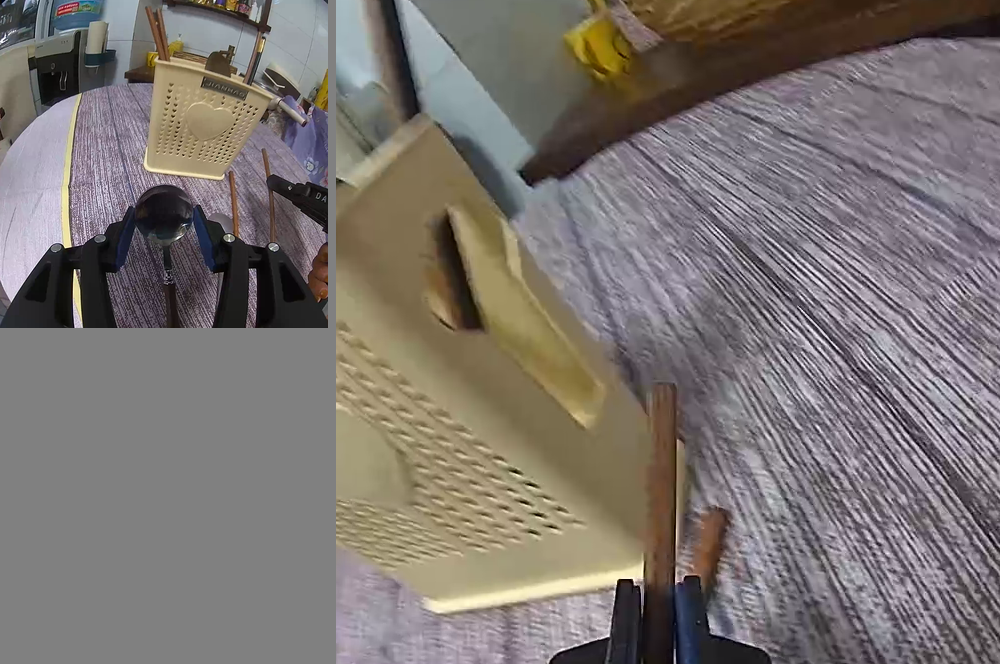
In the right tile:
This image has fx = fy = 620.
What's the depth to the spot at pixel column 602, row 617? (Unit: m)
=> It's roughly 0.195 meters from the lens.
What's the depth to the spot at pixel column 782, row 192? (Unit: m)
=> It's roughly 0.350 meters from the lens.
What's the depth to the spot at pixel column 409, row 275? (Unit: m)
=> It's roughly 0.134 meters from the lens.
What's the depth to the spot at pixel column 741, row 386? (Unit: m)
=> It's roughly 0.246 meters from the lens.
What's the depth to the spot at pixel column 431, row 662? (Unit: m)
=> It's roughly 0.220 meters from the lens.
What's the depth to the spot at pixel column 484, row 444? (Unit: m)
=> It's roughly 0.161 meters from the lens.
